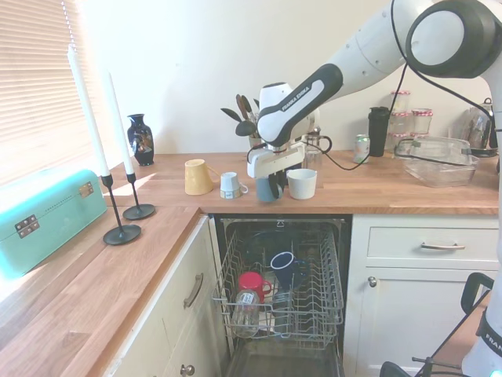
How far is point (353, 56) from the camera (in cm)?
59.7
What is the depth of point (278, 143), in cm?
75.5
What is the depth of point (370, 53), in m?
0.571
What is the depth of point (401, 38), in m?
0.534
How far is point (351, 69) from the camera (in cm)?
60.5
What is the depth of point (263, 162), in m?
0.908
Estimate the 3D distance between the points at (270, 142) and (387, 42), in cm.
32.3
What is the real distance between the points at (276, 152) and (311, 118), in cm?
16.2
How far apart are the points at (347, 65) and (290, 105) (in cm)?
14.2
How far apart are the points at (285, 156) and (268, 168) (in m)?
0.069
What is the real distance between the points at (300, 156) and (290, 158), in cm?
4.2
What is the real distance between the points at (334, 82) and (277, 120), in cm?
15.9
